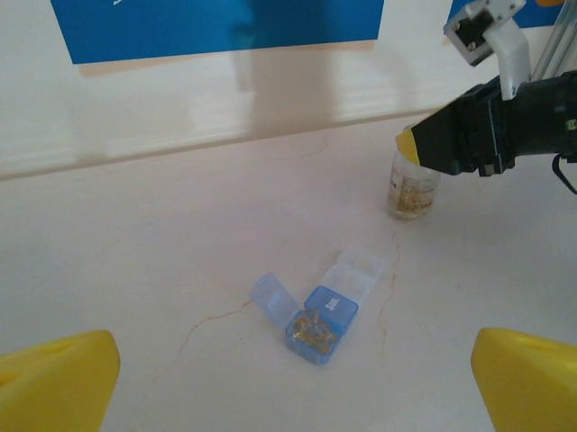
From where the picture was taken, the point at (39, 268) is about 33.8 centimetres away.
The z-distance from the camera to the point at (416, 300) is 32.2 centimetres.
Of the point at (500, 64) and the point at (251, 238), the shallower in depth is the point at (500, 64).
